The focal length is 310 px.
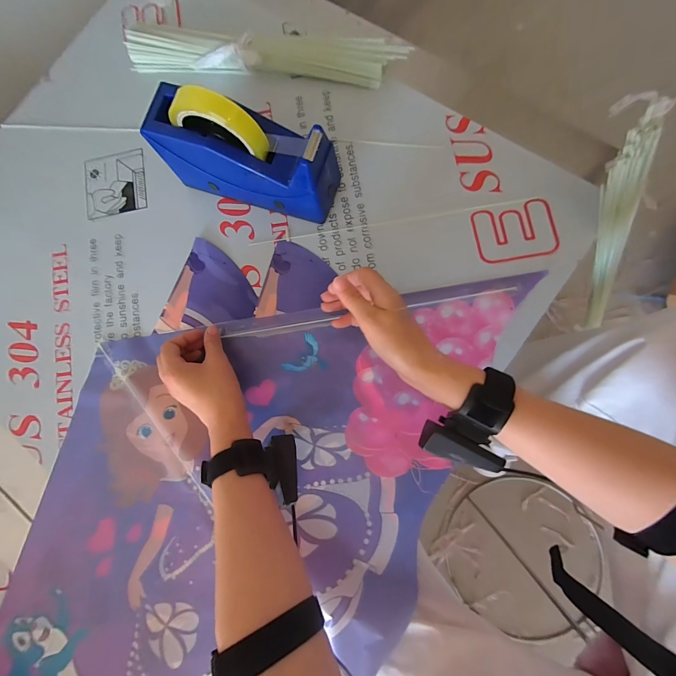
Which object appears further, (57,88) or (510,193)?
(57,88)

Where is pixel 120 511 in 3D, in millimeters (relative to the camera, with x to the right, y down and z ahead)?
(-266, 212, 386)

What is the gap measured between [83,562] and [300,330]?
0.381 meters

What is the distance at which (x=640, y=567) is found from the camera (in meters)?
0.317

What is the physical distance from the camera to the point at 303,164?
1.031 feet

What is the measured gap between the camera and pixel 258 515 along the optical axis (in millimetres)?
265

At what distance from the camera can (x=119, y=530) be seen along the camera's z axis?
382 millimetres

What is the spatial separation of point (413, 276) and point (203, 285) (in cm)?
26.9

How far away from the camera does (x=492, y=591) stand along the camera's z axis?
0.741 metres

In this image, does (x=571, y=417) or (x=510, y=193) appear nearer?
(x=571, y=417)

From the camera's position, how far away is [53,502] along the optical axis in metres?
0.398

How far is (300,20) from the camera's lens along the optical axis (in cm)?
45.8

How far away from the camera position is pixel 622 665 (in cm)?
32.9

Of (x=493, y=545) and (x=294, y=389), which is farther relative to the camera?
(x=493, y=545)

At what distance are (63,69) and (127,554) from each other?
69.8cm

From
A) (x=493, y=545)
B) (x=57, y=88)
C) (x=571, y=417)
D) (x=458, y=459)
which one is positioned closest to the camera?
(x=571, y=417)

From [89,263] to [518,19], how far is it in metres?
1.314

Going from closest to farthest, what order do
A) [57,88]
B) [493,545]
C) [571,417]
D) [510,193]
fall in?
[571,417] → [510,193] → [57,88] → [493,545]

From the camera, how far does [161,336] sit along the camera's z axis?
41.1 centimetres

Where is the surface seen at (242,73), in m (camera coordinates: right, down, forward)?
(-0.134, -0.370, 0.440)

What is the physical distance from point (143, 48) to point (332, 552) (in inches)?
28.28

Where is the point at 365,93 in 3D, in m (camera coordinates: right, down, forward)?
(0.038, -0.331, 0.426)

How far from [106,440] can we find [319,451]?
0.273m
